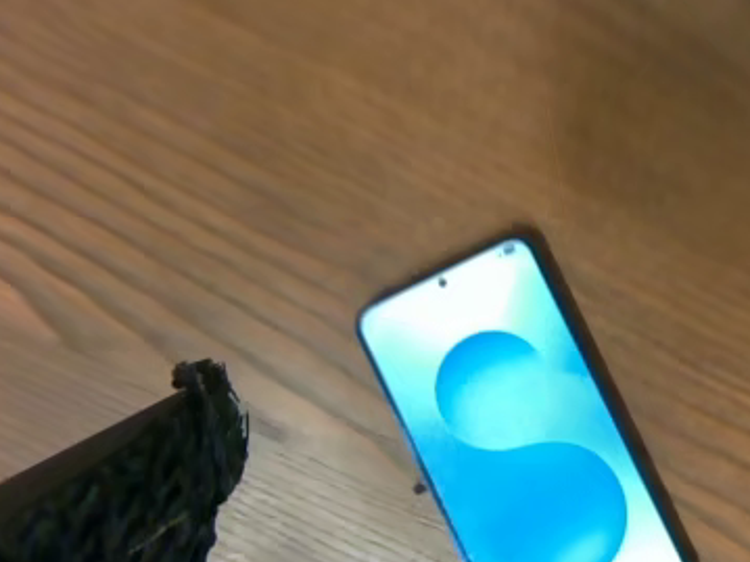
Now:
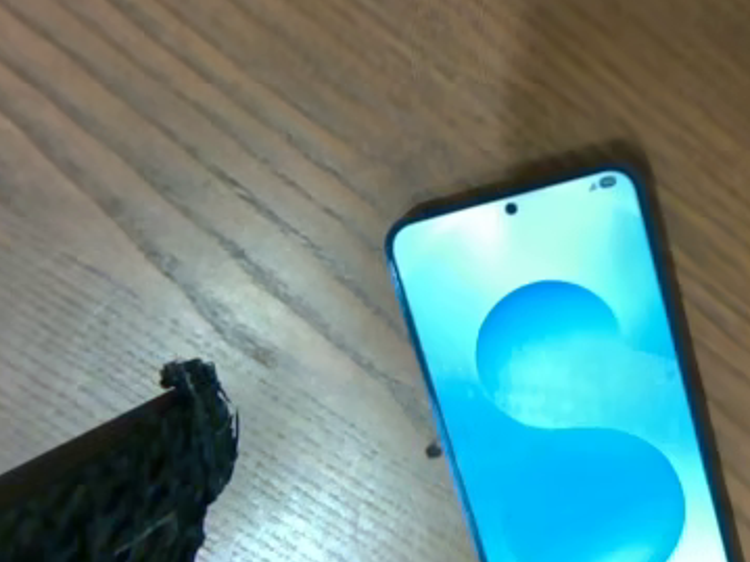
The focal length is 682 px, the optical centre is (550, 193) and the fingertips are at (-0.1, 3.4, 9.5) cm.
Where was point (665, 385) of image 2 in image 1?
[588, 399]
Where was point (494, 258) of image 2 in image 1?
[437, 322]
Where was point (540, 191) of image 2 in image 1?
[460, 264]
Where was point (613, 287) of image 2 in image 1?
[530, 329]
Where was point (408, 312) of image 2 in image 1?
[379, 374]
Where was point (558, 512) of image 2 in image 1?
[524, 519]
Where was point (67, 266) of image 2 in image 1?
[124, 389]
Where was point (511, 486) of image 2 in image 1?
[481, 499]
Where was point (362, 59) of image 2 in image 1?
[319, 197]
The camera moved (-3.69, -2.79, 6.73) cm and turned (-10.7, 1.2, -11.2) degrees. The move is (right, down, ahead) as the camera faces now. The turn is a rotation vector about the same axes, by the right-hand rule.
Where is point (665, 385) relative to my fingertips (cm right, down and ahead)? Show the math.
Same point in image 1: (588, 399)
Lens distortion: small
Corrected for the turn = (588, 399) rotated by (10.7, -1.2, 11.2) degrees = (546, 269)
Shift in x = 546 - 665 = -119 px
Pixels from centre = 546 - 550 = -4 px
Depth = (focal length × move right - pixels from centre × move ahead) / shift = (682 × (-3.69) - (-4) × 6.73) / (-119) = (-2516.58 - (-26.92)) / (-119) = -2489.66 / (-119) = 20.9 cm
Right of the camera = (x - centre x) × depth / focal length = (665 - 550) × 20.9 / 682 = 3.5 cm
Down from the camera = (y - centre y) × depth / focal length = (385 - 193) × 20.9 / 682 = 5.9 cm
From the fingertips = (right, down, depth) - fingertips = (3.5, 5.9, 20.9) - (-0.1, 3.4, 9.5) = (3.6, 2.5, 11.4) cm
Between the fingers? no
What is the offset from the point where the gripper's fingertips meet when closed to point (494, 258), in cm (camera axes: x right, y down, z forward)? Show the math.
Same point in image 1: (437, 322)
Lens distortion: small
Corrected for the turn = (437, 322) rotated by (10.7, -1.2, 11.2) degrees = (414, 169)
Shift in y = 169 - 258 = -89 px
Pixels from centre = 169 - 193 = -24 px
Depth = (focal length × move down - pixels from centre × move ahead) / shift = (682 × (-2.79) - (-24) × 6.73) / (-89) = (-1902.78 - (-161.52)) / (-89) = -1741.26 / (-89) = 19.6 cm
Right of the camera = (x - centre x) × depth / focal length = (494 - 550) × 19.6 / 682 = -1.6 cm
Down from the camera = (y - centre y) × depth / focal length = (258 - 193) × 19.6 / 682 = 1.9 cm
From the fingertips = (right, down, depth) - fingertips = (-1.6, 1.9, 19.6) - (-0.1, 3.4, 9.5) = (-1.5, -1.5, 10.1) cm
Between the fingers? no
